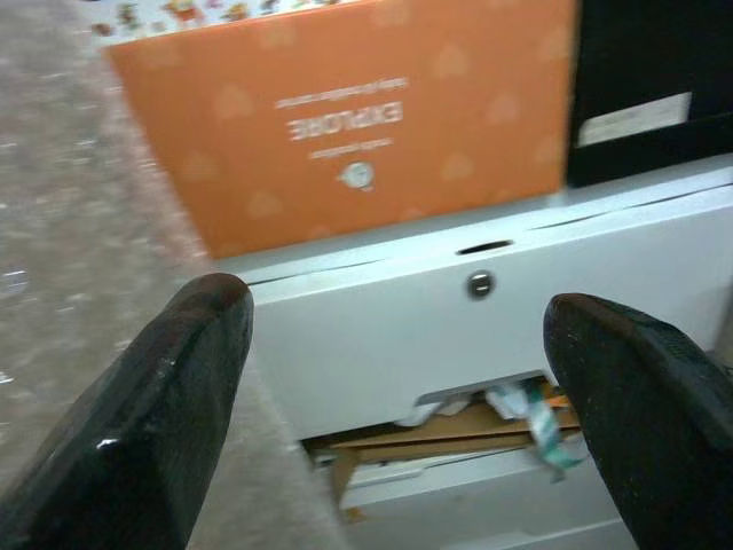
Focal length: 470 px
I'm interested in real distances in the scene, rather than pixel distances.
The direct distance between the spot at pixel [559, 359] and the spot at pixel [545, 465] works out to 45.2 cm.
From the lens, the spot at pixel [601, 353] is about 8.0 cm away.
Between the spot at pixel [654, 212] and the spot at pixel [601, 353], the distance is 31.0 cm.
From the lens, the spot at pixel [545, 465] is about 48.4 cm away.
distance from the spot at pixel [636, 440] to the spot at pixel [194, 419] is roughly 6.7 cm
